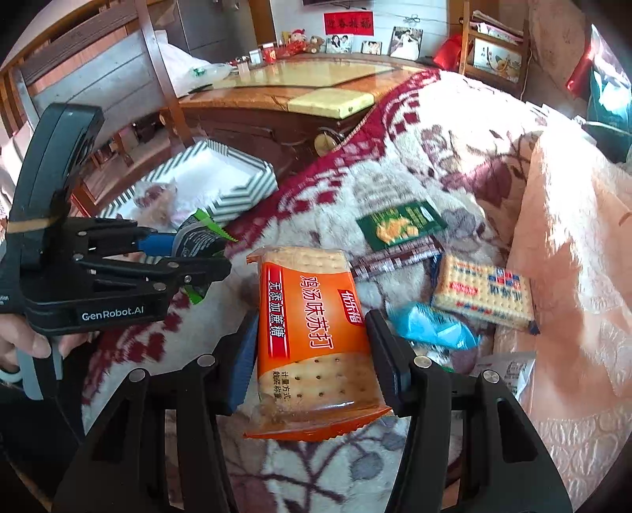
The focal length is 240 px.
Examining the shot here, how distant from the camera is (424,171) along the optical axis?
34.0 centimetres

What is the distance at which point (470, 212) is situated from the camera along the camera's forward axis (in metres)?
0.270

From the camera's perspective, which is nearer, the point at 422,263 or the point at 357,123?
the point at 422,263

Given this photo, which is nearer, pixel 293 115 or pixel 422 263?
pixel 422 263

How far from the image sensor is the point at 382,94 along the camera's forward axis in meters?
0.540

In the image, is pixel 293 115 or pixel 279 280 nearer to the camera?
pixel 279 280

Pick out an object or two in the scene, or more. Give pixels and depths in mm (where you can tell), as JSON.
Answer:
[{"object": "peach quilt", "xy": [572, 236]}, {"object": "orange soda cracker pack", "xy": [311, 336], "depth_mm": 110}, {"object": "green packet", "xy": [401, 229], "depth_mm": 244}, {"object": "yellow cracker pack", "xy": [481, 292], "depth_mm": 180}, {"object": "wooden table", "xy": [276, 91], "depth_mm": 615}, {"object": "blue wrapper", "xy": [430, 323], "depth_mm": 166}]

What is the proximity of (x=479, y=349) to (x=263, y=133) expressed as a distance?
79.3cm

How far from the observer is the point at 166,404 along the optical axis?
6.1cm

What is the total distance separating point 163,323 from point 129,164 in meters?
2.141

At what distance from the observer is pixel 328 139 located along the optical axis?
557 millimetres

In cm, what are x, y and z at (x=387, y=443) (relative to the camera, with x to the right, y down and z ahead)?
(5.8, 14.5, 14.3)

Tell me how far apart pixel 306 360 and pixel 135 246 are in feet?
0.508

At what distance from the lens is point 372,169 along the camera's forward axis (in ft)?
1.080

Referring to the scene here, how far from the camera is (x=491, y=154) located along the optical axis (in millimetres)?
278

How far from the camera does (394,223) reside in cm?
25.0

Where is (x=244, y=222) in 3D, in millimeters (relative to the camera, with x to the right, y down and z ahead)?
(-88, -46, 302)
